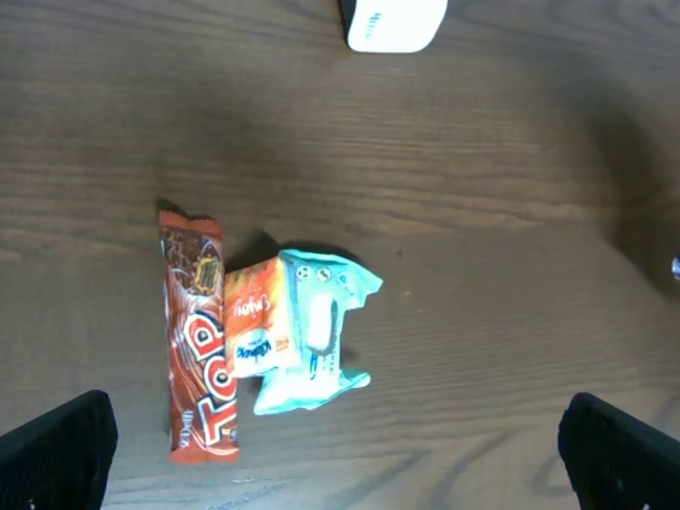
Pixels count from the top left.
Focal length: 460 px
the small orange packet seen at x=261, y=349 offset from gripper (L/R)	left: 0.049 m
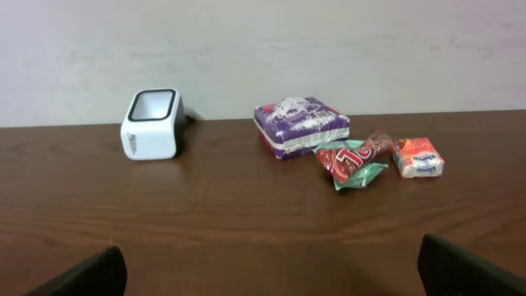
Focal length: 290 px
the orange-white packet offset from gripper (L/R)	right: 0.211 m
